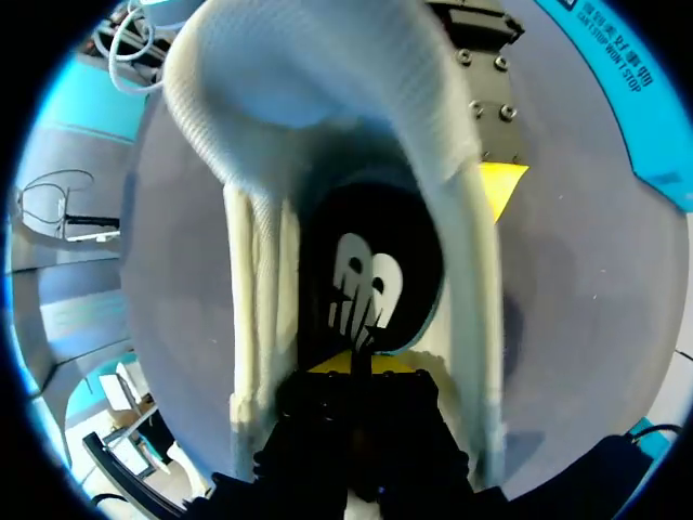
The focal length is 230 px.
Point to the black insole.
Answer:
(379, 282)

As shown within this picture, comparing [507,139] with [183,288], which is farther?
[183,288]

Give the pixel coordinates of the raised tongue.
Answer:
(326,76)

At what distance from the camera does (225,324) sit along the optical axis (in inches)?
6.02

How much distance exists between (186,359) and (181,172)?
18.6 centimetres

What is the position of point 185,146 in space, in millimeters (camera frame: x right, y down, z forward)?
(-173, -118, 151)

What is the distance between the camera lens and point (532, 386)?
0.12 meters

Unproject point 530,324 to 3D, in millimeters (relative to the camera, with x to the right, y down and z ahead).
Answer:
(110, 38, 116)

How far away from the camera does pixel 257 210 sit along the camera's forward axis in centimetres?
7.4

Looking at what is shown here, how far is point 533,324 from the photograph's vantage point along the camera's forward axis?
0.12m

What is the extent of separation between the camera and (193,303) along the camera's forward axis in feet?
0.52

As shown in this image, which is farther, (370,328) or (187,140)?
(187,140)

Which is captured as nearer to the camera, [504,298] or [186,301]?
[504,298]

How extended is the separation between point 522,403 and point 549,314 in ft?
0.24

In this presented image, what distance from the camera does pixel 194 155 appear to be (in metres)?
0.15

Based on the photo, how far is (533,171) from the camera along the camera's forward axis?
10.8 centimetres

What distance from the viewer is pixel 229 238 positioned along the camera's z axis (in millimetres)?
146

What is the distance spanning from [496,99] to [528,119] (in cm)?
2.8

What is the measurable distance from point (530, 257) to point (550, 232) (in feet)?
0.08
